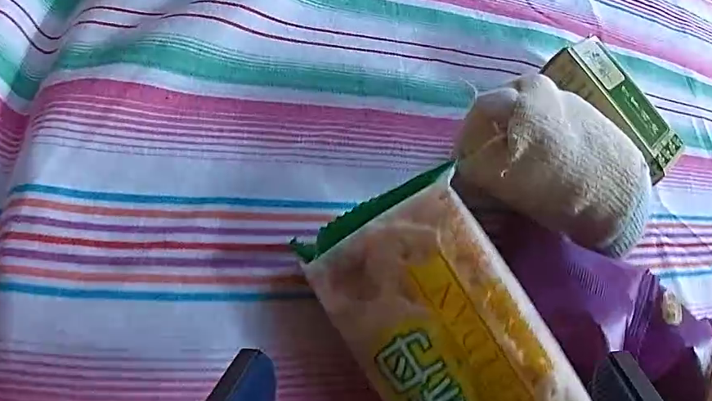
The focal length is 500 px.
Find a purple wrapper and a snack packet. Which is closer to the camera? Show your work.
Purple wrapper: pixel (587, 293), depth ≈ 15.2 cm
Snack packet: pixel (464, 367), depth ≈ 13.1 cm
Comparison: 13.1 < 15.2
Closer to the camera: snack packet
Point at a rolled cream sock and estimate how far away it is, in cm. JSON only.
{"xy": [558, 162], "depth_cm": 15.7}
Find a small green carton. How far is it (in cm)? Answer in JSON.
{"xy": [615, 92], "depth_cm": 20.6}
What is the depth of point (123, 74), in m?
0.140
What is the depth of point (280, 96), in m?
0.170
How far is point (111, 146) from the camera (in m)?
0.134
